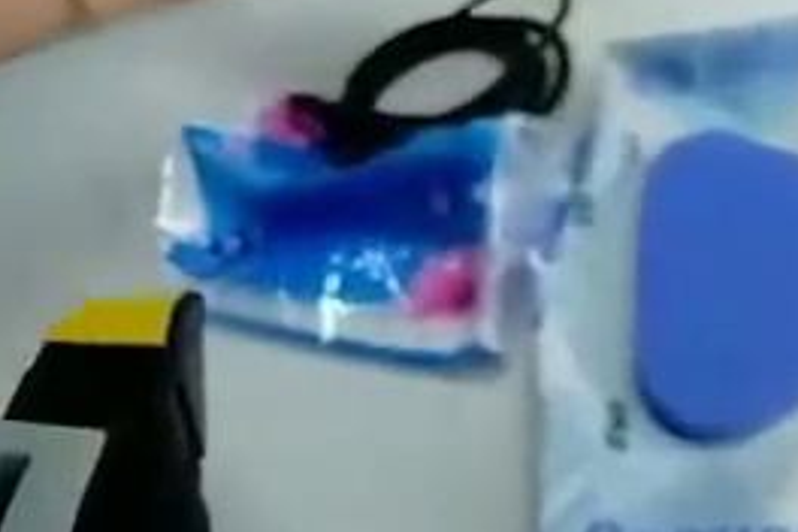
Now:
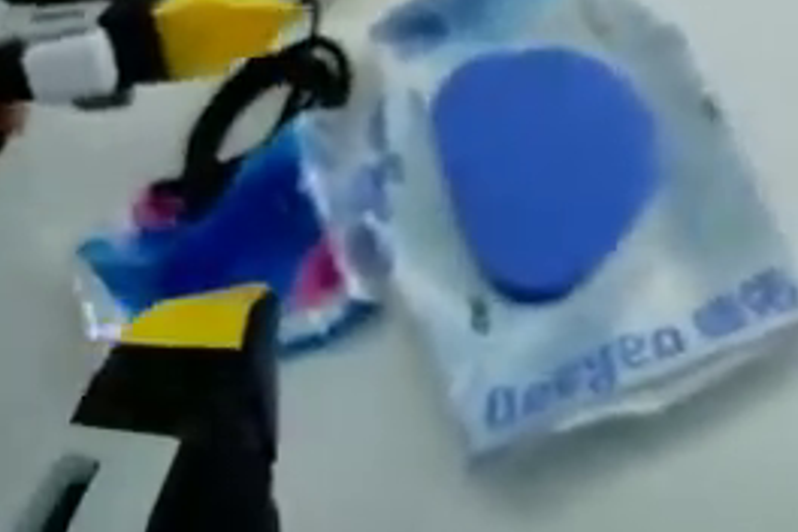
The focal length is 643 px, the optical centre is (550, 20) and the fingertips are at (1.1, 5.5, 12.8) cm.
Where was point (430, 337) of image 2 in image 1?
[549, 426]
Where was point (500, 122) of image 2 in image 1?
[718, 214]
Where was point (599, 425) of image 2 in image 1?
out of view
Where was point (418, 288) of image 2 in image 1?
[559, 363]
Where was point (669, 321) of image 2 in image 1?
out of view
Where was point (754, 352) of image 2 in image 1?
out of view
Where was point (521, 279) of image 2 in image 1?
[674, 405]
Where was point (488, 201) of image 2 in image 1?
[671, 298]
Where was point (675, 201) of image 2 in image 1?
out of view
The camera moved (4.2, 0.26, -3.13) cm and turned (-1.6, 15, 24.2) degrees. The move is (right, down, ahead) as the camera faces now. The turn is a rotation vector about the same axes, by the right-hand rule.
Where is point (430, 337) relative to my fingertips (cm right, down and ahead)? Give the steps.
Same point in image 1: (549, 426)
Lens distortion: too large to triangulate
Estimated depth: about 17.6 cm
Right of the camera: about -3.6 cm
Down from the camera: about 9.6 cm
From the fingertips = (right, down, depth) - fingertips = (-3.6, 9.6, 17.6) - (1.1, 5.5, 12.8) = (-4.7, 4.1, 4.8) cm
Would closing now pinch that exact spot? no
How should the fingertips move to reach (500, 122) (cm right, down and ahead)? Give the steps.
Same point in image 1: (718, 214)
Lens distortion: too large to triangulate
Estimated depth: about 23.4 cm
Right of the camera = (x - centre x) * depth / focal length = (500 - 550) * 23.4 / 643 = -1.8 cm
Down from the camera = (y - centre y) * depth / focal length = (122 - 20) * 23.4 / 643 = 3.7 cm
From the fingertips = (right, down, depth) - fingertips = (-1.8, 3.7, 23.4) - (1.1, 5.5, 12.8) = (-2.9, -1.8, 10.6) cm
Would closing now pinch that exact spot? no
